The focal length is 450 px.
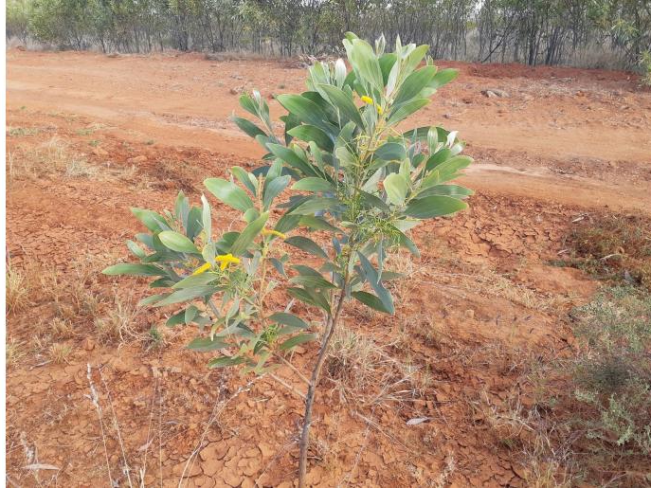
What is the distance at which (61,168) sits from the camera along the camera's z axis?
468 cm

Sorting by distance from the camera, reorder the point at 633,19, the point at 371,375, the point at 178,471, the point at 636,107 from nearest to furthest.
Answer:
the point at 178,471
the point at 371,375
the point at 636,107
the point at 633,19

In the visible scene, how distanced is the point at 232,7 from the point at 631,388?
19.3m

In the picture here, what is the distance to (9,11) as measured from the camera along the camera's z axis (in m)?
23.6

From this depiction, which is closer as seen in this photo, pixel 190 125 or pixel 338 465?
pixel 338 465

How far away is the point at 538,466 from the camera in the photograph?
1.81m

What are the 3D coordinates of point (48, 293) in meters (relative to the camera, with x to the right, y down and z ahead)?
(-1.73, 0.31, 2.86)

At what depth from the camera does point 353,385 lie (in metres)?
2.22

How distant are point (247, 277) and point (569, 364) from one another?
1954 mm

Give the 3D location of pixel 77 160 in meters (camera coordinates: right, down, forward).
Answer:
(-2.73, -0.92, 5.02)

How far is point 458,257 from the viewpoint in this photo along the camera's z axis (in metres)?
3.81

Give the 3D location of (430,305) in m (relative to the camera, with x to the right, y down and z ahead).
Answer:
(0.68, 0.40, 2.92)

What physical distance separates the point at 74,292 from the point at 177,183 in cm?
221

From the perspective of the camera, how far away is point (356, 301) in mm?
2914

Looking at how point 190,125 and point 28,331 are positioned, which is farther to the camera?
point 190,125

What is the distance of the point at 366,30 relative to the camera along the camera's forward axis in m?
16.5

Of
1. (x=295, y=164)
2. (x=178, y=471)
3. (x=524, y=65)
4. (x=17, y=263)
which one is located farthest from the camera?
(x=524, y=65)

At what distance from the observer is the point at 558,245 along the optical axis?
408cm

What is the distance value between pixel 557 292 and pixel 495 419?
170cm

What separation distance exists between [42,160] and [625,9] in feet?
42.3

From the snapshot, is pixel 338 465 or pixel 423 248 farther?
pixel 423 248

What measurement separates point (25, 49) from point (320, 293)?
2568cm

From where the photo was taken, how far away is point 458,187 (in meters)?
1.08
